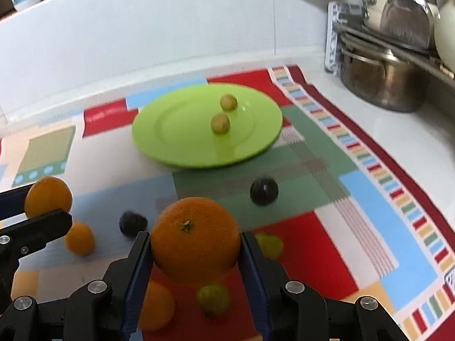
Input: If a torch held at the camera lights two identical objects, which ends up lit more weakly, the larger orange near (194, 235) or the small orange near (157, 310)? Answer in JSON.
Output: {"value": "the small orange"}
Input: In OpenGL-style texture coordinates with v = 0 at the bottom of the image, which has the greater v, the yellow-green fruit near (213, 299) or the larger orange near (194, 235)? Answer in JSON.
Output: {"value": "the larger orange"}
Input: Which side border of the image, right or left, has less space between it and the small orange near (157, 310)? Answer in JSON.
Output: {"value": "left"}
